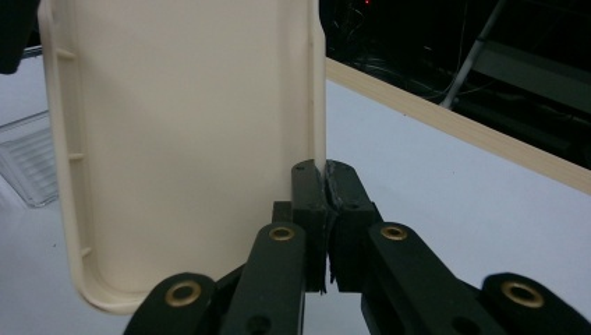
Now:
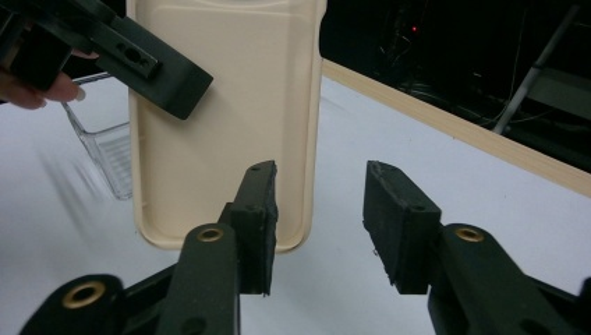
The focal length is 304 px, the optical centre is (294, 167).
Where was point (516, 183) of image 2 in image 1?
[464, 158]
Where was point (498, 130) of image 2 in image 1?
[447, 103]
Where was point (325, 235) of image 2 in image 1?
hidden
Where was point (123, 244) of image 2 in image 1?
[39, 262]
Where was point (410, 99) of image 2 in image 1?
[362, 76]
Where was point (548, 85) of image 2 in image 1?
[490, 58]
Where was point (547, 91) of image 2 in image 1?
[489, 63]
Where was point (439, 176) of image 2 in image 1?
[391, 156]
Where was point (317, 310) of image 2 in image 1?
hidden
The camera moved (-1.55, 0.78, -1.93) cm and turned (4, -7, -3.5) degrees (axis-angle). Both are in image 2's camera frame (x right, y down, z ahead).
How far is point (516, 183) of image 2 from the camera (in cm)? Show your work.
Same point in image 1: (464, 158)
Lens distortion: small
Corrected for the turn = (464, 158) rotated by (-4, 7, 3.5) degrees = (517, 192)
Disparity in y = 192 - 183 = 9 px, too small to triangulate
Depth by eye ~ 31.9 cm
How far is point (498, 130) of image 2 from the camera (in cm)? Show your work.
Same point in image 1: (447, 103)
Lens distortion: small
Corrected for the turn = (447, 103) rotated by (-4, 7, 3.5) degrees = (498, 132)
Disparity in y = 132 - 130 = 2 px, too small to triangulate
Depth by eye ~ 146.2 cm
